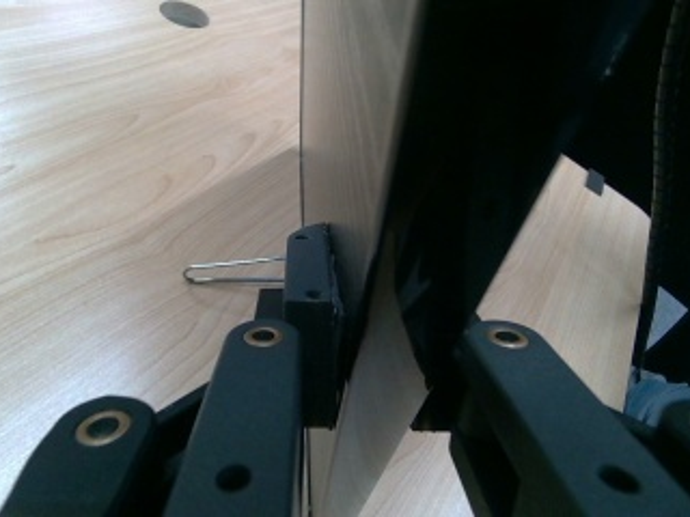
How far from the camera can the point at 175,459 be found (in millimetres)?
66

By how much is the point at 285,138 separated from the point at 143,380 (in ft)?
0.781

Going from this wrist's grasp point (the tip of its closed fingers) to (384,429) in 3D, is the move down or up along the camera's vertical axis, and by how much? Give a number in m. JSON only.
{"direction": "down", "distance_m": 0.030}

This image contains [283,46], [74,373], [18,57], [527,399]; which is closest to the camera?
[527,399]

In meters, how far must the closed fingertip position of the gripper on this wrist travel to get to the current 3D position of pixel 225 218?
0.222

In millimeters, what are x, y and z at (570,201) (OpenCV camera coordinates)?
(239, -61, 519)

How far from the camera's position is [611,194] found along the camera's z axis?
1.857ft

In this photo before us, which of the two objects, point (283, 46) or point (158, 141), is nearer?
point (158, 141)

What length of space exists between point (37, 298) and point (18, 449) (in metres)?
0.077

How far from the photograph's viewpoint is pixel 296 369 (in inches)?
2.70

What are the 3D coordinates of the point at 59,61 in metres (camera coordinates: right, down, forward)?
(-0.222, -0.154, 0.345)

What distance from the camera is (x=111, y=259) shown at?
263 millimetres

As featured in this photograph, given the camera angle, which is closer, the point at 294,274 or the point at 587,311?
the point at 294,274

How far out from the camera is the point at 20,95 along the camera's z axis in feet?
1.015

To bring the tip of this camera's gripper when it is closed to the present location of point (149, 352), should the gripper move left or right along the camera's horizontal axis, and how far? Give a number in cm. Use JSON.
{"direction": "left", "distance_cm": 10.4}

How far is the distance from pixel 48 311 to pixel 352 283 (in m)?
0.218

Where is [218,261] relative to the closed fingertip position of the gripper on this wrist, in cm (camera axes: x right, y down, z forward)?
(-8.1, 0.0, 18.1)

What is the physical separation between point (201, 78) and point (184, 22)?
9.0 centimetres

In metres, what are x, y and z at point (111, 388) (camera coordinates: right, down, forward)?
(-0.116, 0.064, 0.222)

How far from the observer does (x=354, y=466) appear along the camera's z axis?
0.326 ft

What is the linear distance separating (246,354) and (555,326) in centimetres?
36.3

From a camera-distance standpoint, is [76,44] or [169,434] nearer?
[169,434]

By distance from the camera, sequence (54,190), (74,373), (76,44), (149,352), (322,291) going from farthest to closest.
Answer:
1. (76,44)
2. (54,190)
3. (149,352)
4. (74,373)
5. (322,291)

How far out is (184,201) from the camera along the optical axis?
31.1 centimetres

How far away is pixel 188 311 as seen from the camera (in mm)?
264

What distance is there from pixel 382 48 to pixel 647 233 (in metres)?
0.585

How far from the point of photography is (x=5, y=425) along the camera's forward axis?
19.5 centimetres
